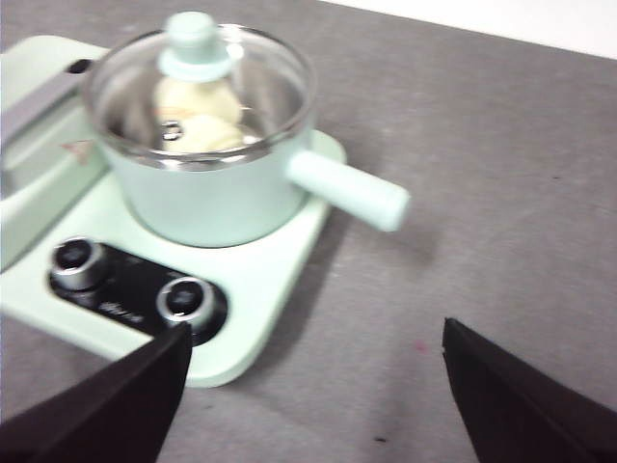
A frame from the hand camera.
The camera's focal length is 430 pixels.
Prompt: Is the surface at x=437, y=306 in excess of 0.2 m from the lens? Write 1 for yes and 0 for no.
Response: 1

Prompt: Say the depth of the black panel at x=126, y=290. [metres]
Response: 0.299

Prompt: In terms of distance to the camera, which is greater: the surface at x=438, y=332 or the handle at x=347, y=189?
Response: surface at x=438, y=332

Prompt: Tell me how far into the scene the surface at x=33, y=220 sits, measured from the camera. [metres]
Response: 0.315

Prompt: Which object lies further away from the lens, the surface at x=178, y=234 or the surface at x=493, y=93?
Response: surface at x=493, y=93

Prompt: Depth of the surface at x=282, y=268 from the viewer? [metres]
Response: 0.318

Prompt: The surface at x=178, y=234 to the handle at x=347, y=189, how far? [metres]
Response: 0.131

